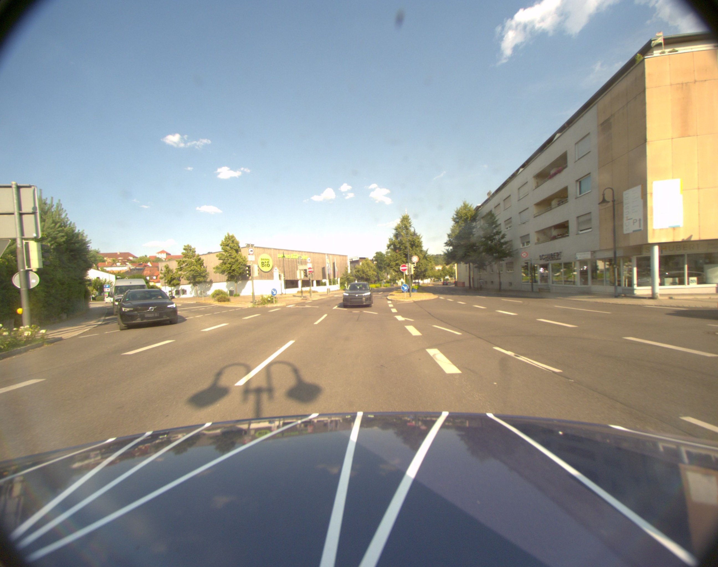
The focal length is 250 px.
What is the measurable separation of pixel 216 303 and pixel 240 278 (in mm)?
21553

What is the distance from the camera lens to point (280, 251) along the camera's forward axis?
152 ft

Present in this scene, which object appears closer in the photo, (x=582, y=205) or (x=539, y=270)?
(x=582, y=205)

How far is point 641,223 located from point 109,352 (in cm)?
2400

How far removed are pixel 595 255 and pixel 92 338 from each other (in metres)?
28.1

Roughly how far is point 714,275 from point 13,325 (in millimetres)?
36187

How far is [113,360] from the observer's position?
6.20 meters

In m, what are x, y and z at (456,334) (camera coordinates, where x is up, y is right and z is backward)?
(-1.45, 2.90, -7.62)

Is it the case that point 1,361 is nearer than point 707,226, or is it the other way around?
point 1,361

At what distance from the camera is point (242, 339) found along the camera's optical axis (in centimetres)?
816

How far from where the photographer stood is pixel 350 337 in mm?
7762

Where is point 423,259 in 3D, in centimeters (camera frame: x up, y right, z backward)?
(399, 953, -3823)

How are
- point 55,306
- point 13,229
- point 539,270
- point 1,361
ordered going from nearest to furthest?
point 1,361
point 13,229
point 55,306
point 539,270

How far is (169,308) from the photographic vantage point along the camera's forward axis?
10.7m

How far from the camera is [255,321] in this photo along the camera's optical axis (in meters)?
11.9

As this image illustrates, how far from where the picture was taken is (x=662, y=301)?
13346 millimetres

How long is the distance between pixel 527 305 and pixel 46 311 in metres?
26.0

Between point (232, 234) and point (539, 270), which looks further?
point (232, 234)

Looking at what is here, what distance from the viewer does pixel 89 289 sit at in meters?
24.4

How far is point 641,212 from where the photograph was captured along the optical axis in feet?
45.5

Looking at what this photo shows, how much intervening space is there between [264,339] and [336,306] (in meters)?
10.6

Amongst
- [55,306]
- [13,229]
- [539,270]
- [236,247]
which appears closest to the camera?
[13,229]

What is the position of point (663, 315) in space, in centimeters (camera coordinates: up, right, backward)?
(-114, 1180, -981)
